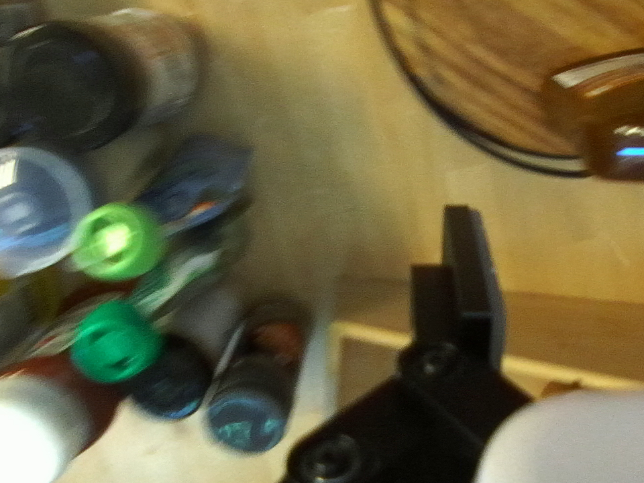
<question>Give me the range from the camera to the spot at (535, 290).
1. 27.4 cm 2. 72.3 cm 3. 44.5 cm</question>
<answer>3</answer>
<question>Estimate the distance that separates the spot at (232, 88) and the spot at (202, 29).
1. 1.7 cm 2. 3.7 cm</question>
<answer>2</answer>
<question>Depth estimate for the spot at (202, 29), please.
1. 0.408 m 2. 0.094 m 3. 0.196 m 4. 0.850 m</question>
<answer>1</answer>
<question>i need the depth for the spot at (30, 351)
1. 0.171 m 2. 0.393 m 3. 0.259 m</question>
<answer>2</answer>
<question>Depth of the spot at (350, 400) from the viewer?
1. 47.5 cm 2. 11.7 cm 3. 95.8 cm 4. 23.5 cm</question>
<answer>1</answer>
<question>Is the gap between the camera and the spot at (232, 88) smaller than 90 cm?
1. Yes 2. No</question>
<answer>1</answer>
